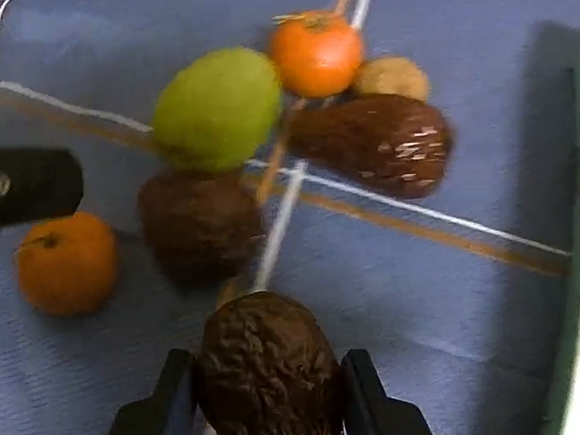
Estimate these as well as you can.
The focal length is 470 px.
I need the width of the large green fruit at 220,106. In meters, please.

0.048

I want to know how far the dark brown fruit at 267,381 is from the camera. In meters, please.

0.104

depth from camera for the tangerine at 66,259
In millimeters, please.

139

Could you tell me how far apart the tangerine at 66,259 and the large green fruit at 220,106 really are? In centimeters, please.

6.8

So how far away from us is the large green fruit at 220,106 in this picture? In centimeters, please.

14.5

